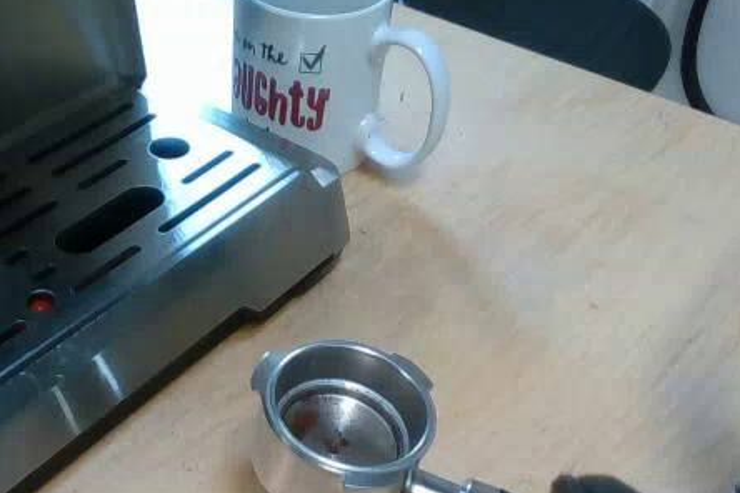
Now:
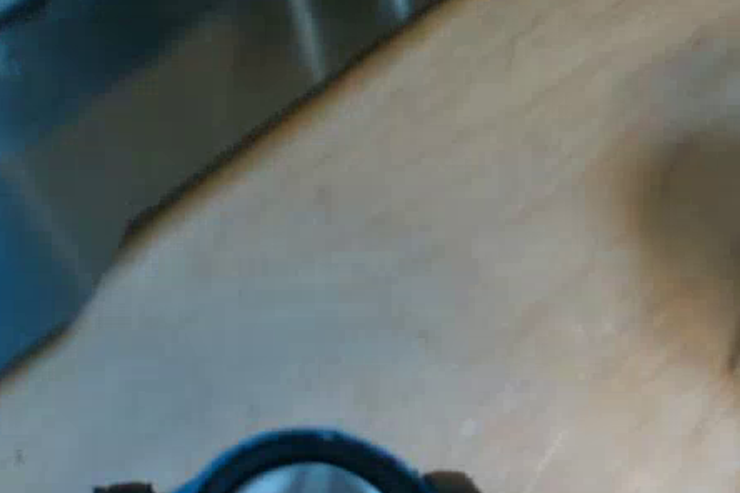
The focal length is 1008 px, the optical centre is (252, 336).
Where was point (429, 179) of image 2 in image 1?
[129, 492]
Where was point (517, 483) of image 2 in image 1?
out of view
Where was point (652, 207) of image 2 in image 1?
[244, 489]
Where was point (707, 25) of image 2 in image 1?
hidden
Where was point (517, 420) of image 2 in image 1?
out of view
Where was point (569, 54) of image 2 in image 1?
[202, 422]
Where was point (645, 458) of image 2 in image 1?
out of view
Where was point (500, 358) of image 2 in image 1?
out of view
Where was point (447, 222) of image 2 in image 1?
out of view
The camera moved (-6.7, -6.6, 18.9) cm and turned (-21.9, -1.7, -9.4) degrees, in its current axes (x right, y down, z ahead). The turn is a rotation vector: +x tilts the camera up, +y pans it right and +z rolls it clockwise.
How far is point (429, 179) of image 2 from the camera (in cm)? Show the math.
In image 1: (129, 492)
Lens distortion: small
Corrected for the turn = (129, 492) rotated by (21.9, 1.7, 9.4) degrees = (166, 83)
Shift in x = 166 − 429 = -263 px
Pixels from centre = 166 − 252 = -86 px
Depth = (focal length × move right − pixels from centre × move ahead) / shift = (1008 × (-6.7) − (-86) × 18.9) / (-263) = (-6753.6 − (-1625.4)) / (-263) = -5128.2 / (-263) = 19.5 cm
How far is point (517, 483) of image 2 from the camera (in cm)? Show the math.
In image 1: out of view, so can't triangulate
Estimated depth ≈ 17.2 cm
